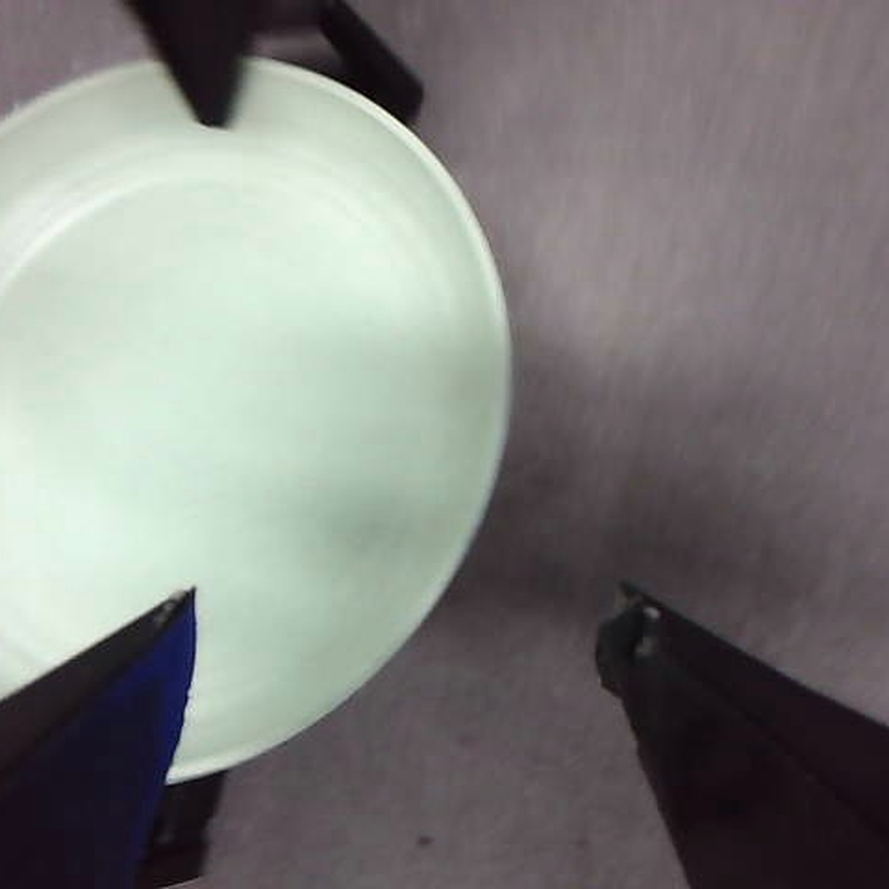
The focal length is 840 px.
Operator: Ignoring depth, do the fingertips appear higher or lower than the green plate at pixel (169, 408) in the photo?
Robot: lower
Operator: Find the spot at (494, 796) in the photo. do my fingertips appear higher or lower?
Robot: higher
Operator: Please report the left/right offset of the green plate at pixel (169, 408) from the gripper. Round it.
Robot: 7 cm to the left
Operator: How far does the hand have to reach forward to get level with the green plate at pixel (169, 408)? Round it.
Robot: 14 cm
